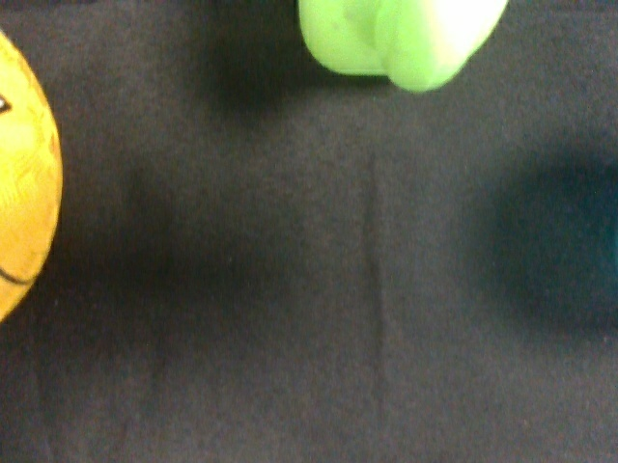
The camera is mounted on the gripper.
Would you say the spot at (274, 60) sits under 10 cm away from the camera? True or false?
False.
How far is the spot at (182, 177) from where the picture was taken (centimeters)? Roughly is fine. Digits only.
22
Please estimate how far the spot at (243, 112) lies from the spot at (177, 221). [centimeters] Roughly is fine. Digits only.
5
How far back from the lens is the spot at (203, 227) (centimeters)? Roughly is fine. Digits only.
22
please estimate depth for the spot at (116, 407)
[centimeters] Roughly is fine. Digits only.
22
